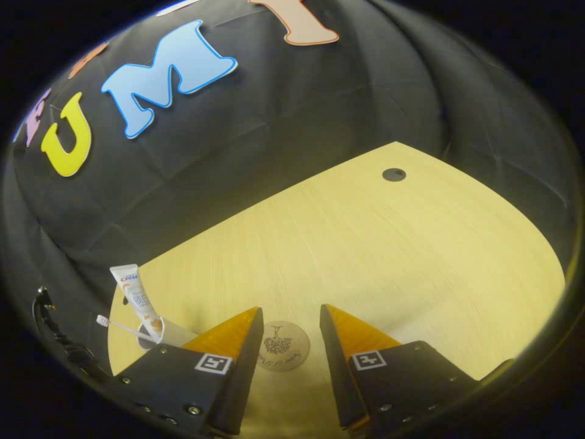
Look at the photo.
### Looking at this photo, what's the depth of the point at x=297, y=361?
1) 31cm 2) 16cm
2) 16cm

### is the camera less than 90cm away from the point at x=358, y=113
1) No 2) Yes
2) Yes

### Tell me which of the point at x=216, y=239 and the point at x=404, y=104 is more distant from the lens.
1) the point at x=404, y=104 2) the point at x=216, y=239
1) the point at x=404, y=104

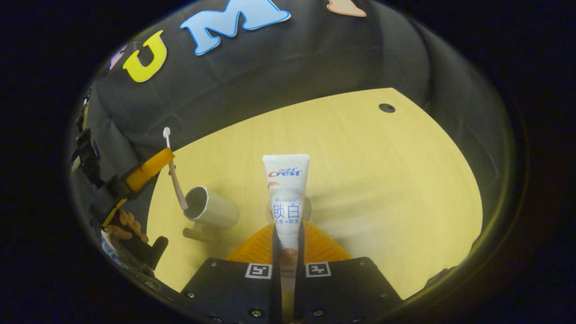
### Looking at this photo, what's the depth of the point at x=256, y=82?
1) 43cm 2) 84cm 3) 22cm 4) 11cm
1) 43cm

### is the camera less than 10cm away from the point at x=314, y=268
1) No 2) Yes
2) Yes

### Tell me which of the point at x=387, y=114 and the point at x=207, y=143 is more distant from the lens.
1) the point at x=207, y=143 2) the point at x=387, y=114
1) the point at x=207, y=143

